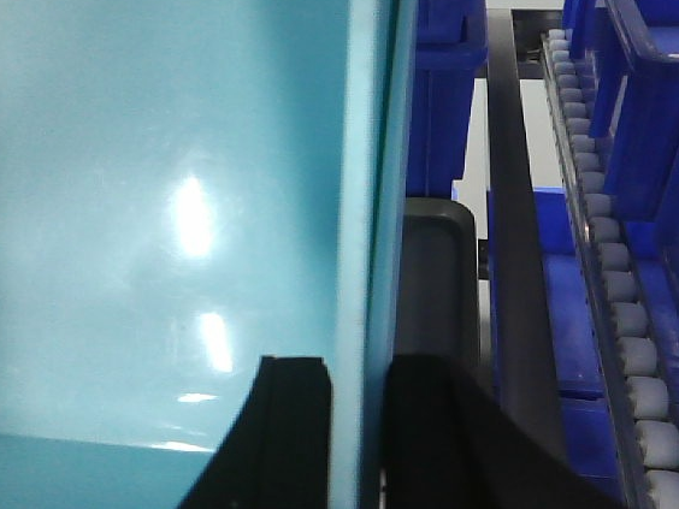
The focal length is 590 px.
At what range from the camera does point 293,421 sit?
90 millimetres

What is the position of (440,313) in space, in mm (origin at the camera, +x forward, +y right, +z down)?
(461, 78, 46)

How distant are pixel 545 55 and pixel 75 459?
0.763 m

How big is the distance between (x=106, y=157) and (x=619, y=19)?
44.2 centimetres

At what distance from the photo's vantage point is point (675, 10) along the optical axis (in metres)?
0.738

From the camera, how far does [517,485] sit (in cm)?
7.6

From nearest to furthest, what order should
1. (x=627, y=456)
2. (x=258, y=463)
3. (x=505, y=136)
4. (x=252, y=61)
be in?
(x=258, y=463) < (x=252, y=61) < (x=627, y=456) < (x=505, y=136)

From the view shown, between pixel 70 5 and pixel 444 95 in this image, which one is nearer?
pixel 70 5

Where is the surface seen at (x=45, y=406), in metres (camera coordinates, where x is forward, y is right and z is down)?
(0.221, -0.105, 0.054)

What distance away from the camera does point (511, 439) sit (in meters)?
0.087

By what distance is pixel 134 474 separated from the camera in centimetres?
21.4

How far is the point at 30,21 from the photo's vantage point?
0.651ft

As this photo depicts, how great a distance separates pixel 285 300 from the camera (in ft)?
0.669

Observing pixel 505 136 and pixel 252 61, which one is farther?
pixel 505 136

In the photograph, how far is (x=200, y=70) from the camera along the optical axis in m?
0.196

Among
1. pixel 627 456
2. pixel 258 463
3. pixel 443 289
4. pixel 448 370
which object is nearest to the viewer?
pixel 258 463

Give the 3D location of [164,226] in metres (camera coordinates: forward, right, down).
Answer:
(0.203, -0.059, -0.009)

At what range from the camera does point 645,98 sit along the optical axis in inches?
17.95

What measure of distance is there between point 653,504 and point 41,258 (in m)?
0.365

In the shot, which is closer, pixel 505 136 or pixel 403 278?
pixel 403 278

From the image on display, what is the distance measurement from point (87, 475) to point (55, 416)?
0.080ft

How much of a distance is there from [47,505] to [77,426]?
0.027 meters

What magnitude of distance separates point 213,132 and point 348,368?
127 mm
